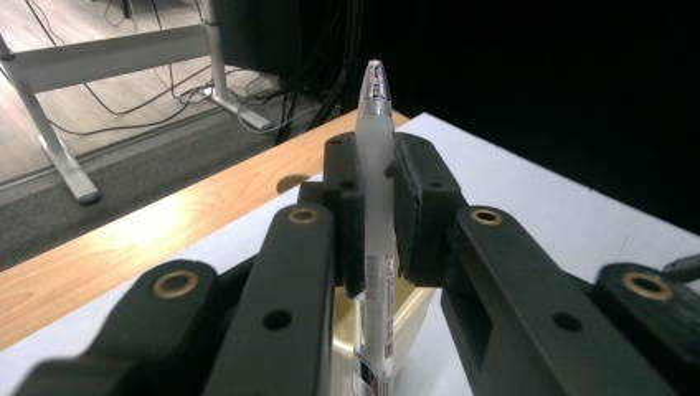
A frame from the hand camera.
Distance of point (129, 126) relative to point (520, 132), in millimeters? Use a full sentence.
Measured point to point, point (520, 132) and point (129, 126) are 1594 millimeters apart.
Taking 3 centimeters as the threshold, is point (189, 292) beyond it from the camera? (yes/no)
yes
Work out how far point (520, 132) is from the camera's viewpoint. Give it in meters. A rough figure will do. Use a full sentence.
Along the camera's viewing axis, point (520, 132) is 1.11 meters out.
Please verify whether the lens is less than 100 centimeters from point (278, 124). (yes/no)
no
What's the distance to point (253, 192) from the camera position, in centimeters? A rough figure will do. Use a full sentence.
The distance between the lens and point (253, 192) is 42 centimeters.
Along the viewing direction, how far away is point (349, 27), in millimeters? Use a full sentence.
The z-distance from the camera to point (349, 27) is 1352 millimeters.
